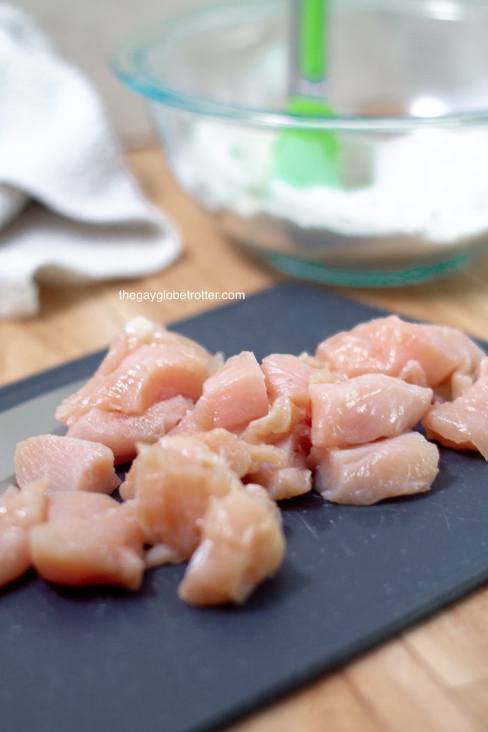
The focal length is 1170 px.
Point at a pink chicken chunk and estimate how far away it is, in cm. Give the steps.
Pixel: (142, 374)
Endpoints: (56, 412), (206, 351)
Size in the image = sqrt((206 - 56)**2 + (412 - 351)**2) = 162 px
Physical size ~ 4.7 cm
Distance = focal length * physical size / size in the image = 1170 * 4.7 / 162 = 33.9 cm
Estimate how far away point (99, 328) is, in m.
0.42
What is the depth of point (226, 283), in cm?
45.6
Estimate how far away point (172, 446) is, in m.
0.30
